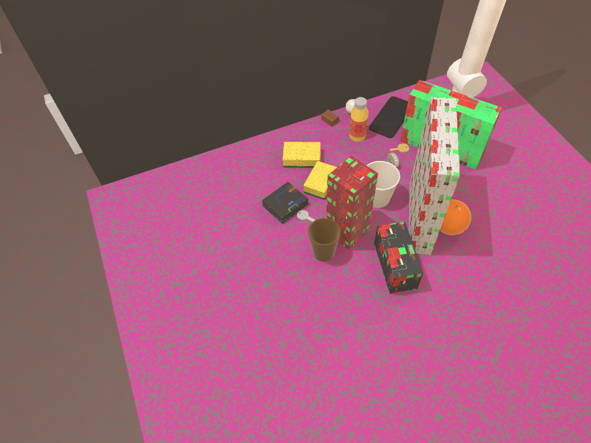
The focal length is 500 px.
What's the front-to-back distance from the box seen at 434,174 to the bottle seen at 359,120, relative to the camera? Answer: roughly 36 cm
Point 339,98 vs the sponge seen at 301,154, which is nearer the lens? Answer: the sponge seen at 301,154
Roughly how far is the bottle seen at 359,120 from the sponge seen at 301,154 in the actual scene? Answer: roughly 17 cm
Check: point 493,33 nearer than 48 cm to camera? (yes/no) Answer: no
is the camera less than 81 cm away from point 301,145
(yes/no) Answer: no
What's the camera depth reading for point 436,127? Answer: roughly 96 cm
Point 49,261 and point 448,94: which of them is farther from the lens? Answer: point 49,261
